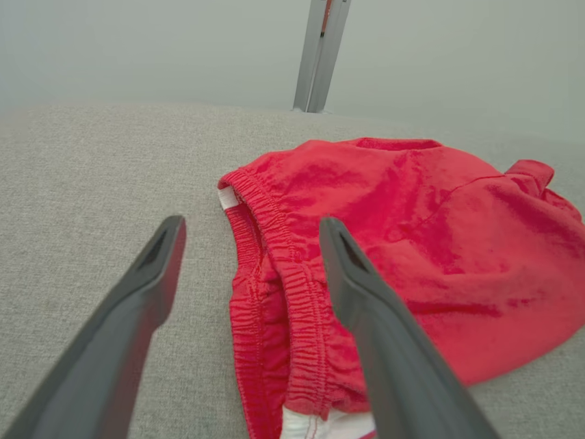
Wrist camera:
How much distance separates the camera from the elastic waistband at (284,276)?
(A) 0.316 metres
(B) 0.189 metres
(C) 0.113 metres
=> (B)
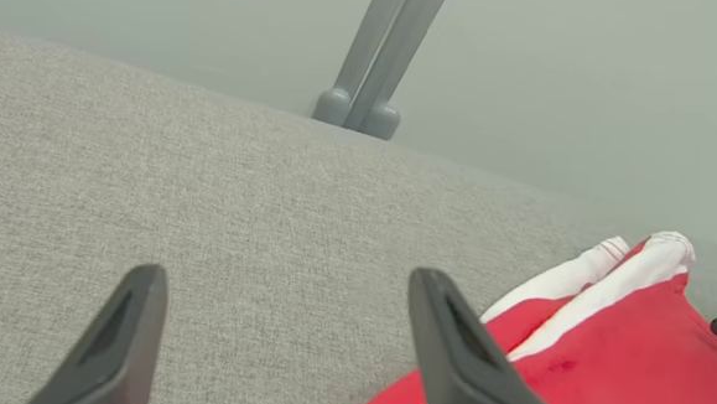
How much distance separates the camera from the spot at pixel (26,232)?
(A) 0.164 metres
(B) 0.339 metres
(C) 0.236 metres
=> (C)
